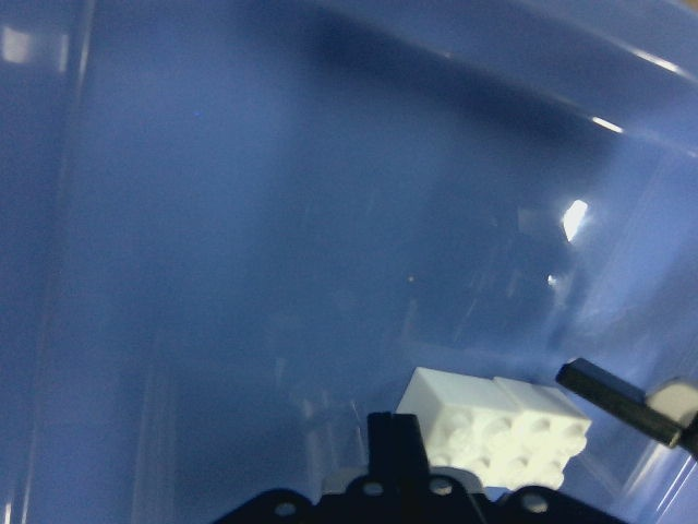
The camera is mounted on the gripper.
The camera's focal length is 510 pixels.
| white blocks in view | yes |
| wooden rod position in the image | not found |
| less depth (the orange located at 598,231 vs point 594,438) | orange not found |
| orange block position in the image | orange block not found |
